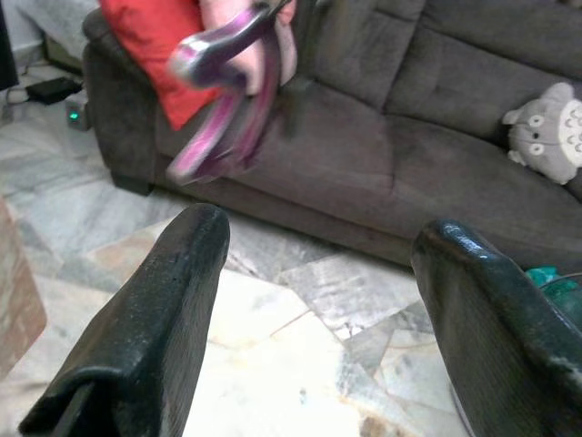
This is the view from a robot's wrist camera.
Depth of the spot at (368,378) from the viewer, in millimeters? 998 mm
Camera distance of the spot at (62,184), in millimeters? 1185 mm
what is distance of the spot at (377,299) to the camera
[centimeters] 121.3 cm
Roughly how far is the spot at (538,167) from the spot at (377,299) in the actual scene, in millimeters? 747 mm
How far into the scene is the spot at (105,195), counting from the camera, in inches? 47.4 in
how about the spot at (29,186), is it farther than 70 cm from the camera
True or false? True
